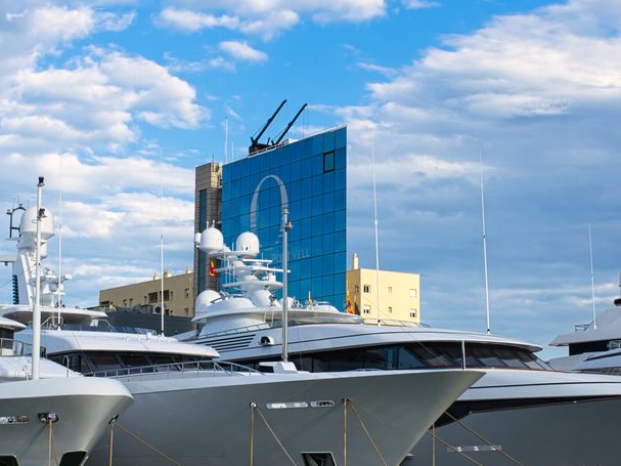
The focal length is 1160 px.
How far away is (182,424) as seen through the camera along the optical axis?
23601 mm

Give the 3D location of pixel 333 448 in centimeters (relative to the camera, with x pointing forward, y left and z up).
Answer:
(2248, -44, -420)

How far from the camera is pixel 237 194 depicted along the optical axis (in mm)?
64727

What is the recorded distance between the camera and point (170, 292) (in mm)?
79200

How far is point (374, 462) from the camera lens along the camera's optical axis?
22438 mm

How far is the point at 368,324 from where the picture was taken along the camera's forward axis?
30.7m

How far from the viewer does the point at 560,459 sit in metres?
26.0

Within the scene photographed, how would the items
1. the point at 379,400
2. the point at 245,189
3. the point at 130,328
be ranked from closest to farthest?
1. the point at 379,400
2. the point at 130,328
3. the point at 245,189

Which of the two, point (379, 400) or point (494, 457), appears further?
point (494, 457)

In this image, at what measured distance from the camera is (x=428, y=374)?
21.7 m

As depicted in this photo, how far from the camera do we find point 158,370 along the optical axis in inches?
1015

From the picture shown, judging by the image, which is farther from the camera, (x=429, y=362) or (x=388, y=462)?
(x=429, y=362)

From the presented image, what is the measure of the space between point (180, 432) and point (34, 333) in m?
3.71

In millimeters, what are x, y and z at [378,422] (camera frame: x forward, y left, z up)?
(22171, -1297, -3644)

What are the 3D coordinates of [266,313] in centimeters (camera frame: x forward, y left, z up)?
(3404, 130, -239)

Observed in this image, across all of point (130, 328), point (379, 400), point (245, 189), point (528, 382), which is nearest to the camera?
point (379, 400)

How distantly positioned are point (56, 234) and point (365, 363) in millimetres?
9285

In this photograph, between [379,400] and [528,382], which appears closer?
[379,400]

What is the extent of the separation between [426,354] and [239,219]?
3747 cm

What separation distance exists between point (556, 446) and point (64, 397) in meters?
11.4

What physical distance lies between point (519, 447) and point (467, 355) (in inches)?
108

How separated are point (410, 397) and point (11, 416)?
24.5 feet

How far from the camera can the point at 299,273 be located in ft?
194
